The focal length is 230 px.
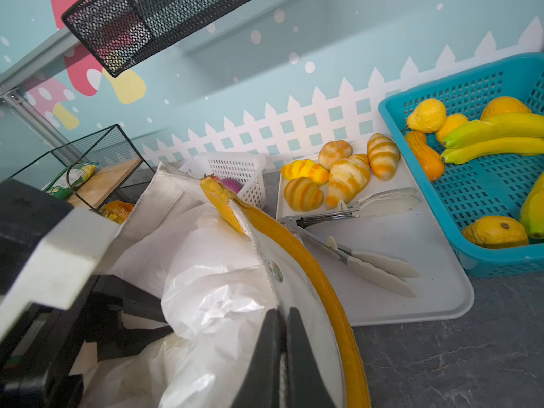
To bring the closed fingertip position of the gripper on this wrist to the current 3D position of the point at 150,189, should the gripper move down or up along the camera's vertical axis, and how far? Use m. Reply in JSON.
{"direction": "up", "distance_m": 0.062}

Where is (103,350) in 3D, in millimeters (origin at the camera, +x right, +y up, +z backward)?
(-127, -103, -185)

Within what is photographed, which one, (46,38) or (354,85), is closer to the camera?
(354,85)

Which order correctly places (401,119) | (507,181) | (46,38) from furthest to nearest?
(46,38)
(401,119)
(507,181)

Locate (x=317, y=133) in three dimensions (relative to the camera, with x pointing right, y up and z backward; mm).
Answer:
(115, 165, -558)

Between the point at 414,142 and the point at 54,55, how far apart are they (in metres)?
0.80

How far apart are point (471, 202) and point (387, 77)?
0.27 m

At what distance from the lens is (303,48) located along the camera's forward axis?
1.446 ft

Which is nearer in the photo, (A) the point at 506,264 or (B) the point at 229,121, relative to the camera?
(A) the point at 506,264

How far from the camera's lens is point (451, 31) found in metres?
0.37

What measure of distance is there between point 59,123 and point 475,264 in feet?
3.43

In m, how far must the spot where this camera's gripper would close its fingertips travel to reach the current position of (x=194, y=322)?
0.08

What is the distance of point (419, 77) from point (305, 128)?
0.25 m

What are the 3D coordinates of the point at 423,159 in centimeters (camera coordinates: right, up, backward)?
(26.6, 7.4, -38.3)

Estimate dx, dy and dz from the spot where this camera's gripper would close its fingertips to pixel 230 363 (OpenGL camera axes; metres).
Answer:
(-0.025, -0.029, -0.025)

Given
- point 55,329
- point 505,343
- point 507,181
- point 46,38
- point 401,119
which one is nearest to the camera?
point 55,329

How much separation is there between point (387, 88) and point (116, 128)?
60.6cm

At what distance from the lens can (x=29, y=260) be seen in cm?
9.4

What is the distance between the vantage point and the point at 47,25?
0.53 m

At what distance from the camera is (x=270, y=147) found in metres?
0.62

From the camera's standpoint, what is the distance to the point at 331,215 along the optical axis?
1.322ft

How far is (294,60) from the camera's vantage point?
18.04 inches

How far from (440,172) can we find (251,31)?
0.43 metres

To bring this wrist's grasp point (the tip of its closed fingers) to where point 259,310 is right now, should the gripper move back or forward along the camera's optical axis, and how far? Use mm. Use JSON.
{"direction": "forward", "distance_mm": 35}

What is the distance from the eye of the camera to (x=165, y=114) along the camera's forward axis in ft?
2.04

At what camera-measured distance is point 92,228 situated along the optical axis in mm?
111

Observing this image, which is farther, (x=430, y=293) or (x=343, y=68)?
(x=343, y=68)
